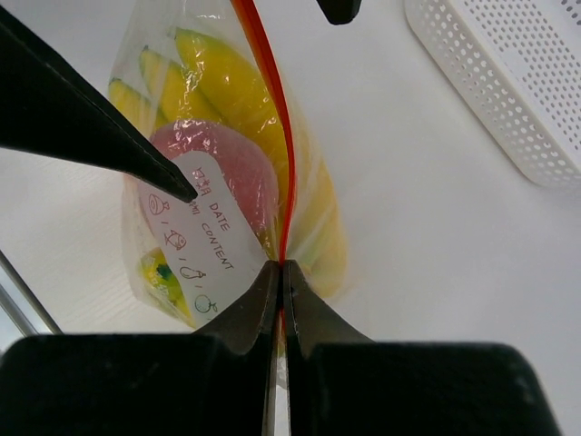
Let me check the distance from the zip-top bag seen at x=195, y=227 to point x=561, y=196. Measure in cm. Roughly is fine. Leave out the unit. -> 47
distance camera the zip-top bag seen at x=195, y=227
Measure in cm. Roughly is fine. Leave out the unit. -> 15
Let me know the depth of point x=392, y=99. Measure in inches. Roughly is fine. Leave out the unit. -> 16
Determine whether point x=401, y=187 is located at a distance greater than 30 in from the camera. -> Nope
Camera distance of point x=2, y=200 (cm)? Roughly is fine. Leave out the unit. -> 31
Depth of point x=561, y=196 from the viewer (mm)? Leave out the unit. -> 429
